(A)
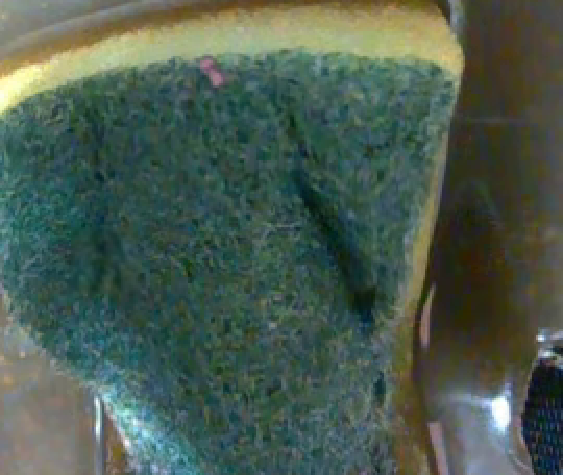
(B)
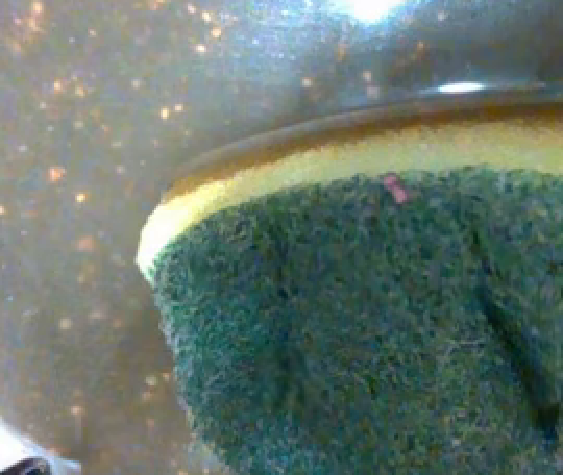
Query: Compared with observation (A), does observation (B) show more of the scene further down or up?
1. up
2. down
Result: 1
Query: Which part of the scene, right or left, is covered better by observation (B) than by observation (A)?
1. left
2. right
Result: 1
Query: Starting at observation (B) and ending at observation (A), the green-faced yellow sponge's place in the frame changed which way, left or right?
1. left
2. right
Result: 1
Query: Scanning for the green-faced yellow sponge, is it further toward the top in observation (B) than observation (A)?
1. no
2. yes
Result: 1
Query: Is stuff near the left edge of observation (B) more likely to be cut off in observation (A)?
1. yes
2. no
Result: 1
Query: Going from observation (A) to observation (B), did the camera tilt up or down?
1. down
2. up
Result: 2
